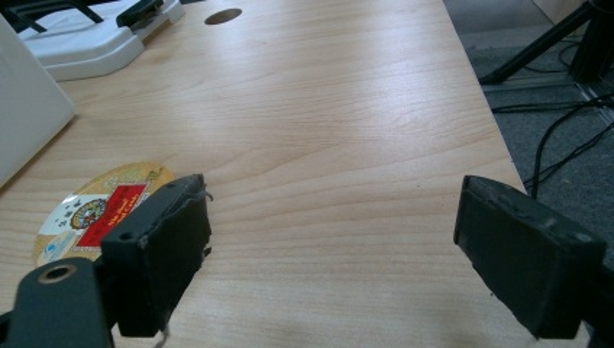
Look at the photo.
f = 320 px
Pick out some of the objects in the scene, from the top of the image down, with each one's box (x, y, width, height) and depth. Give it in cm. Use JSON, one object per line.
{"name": "white plastic device", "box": [19, 0, 165, 81], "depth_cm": 33.3}
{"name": "white plastic device", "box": [0, 16, 74, 171], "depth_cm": 23.9}
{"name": "black cable", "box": [562, 33, 22, 11], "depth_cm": 127.6}
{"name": "black cable", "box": [530, 93, 84, 106], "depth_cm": 100.8}
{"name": "black cable", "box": [491, 102, 94, 11], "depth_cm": 104.3}
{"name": "black cable", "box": [523, 122, 91, 66], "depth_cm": 90.9}
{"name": "round yellow coaster", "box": [33, 162, 142, 105], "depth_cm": 14.7}

